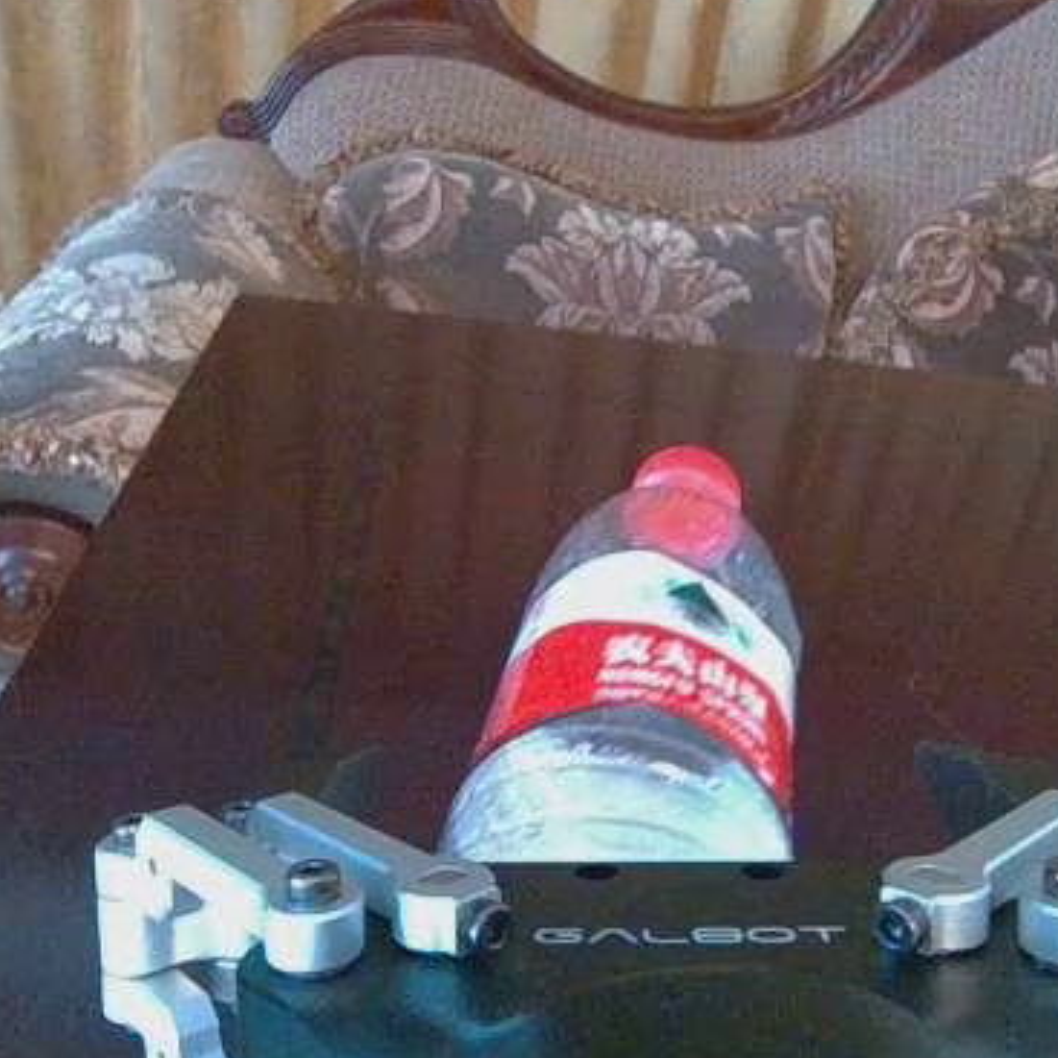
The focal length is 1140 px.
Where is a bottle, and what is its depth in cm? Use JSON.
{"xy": [638, 733], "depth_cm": 19.8}
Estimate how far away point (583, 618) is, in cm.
23.1
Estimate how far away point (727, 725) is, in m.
0.21
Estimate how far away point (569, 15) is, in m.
2.01
